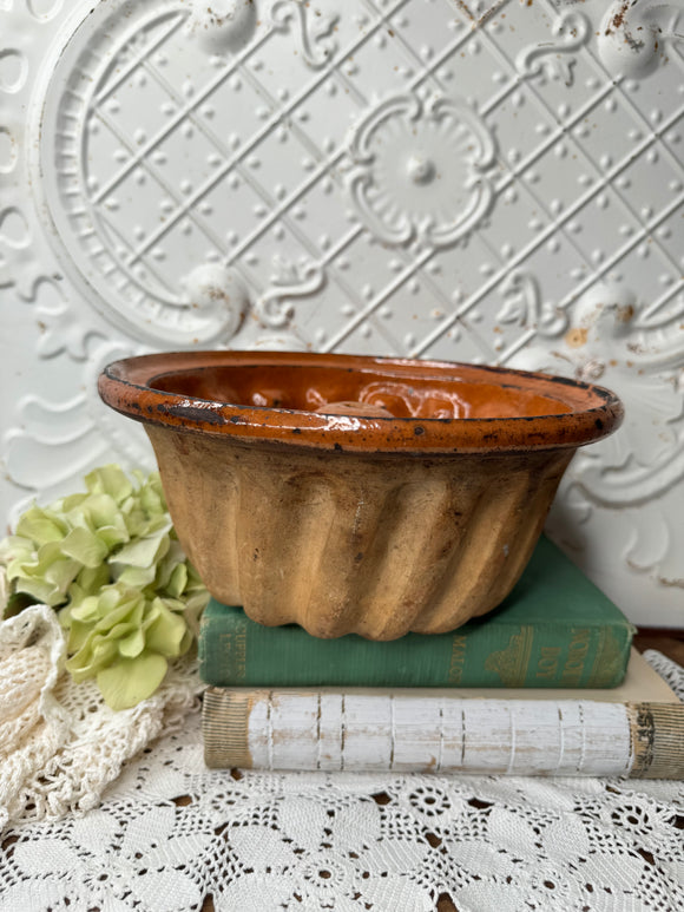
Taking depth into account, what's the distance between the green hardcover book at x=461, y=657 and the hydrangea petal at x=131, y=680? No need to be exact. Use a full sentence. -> The 3D distance between the green hardcover book at x=461, y=657 and the hydrangea petal at x=131, y=680 comes to 148 mm.
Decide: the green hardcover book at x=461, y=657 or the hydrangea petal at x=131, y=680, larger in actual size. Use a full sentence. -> Between the green hardcover book at x=461, y=657 and the hydrangea petal at x=131, y=680, the one that would be longer end to end is the green hardcover book.
